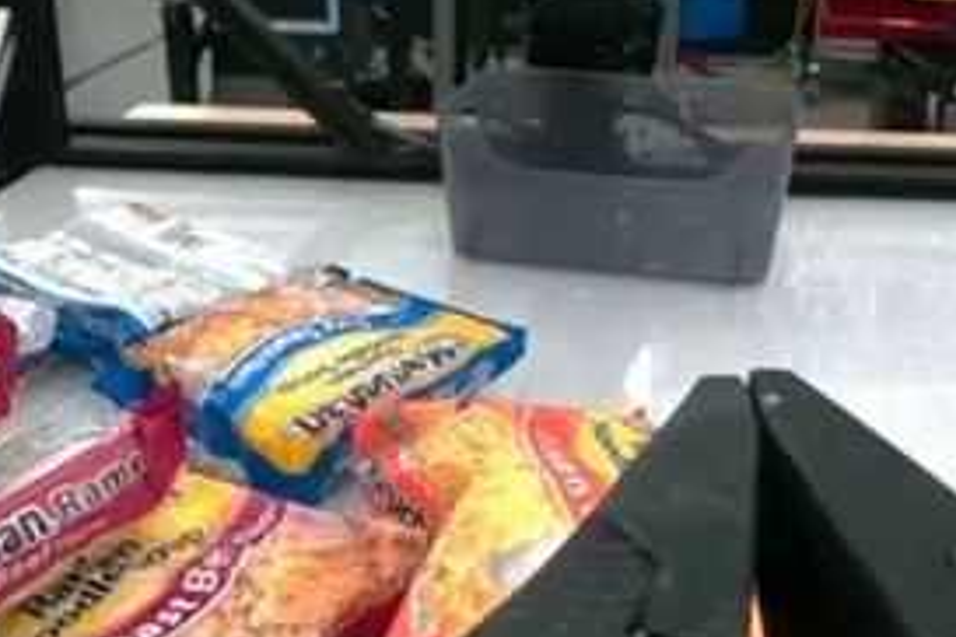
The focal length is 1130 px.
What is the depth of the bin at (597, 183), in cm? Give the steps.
Physical span ~ 18.4 cm
Opposite edges: (442, 157), (787, 186)
Span in the image = sqrt((787 - 442)**2 + (186 - 157)**2) = 346 px
Distance = focal length * physical span / span in the image = 1130 * 18.4 / 346 = 60.1 cm
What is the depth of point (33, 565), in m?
0.28
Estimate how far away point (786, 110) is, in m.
0.65
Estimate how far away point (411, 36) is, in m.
2.78
